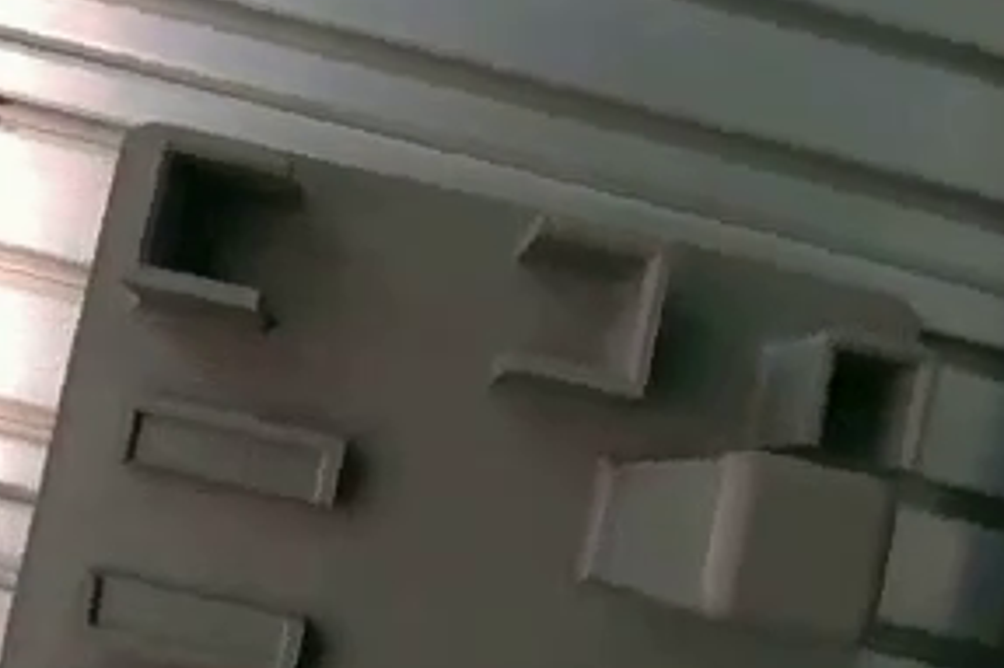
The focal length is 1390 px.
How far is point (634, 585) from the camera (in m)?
0.294
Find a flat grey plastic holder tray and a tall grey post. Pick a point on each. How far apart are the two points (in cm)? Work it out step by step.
Flat grey plastic holder tray: at (400, 491), depth ≈ 36.0 cm
Tall grey post: at (729, 529), depth ≈ 22.6 cm
Offset in the image plane ≈ 4.9 cm
Depth offset = 36.0 − 22.6 = 13.4 cm
Distance = √(offset in the image plane² + depth offset²) = √(4.9² + 13.4²) = 14.3 cm
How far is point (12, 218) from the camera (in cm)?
36.8
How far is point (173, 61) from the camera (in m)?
0.372
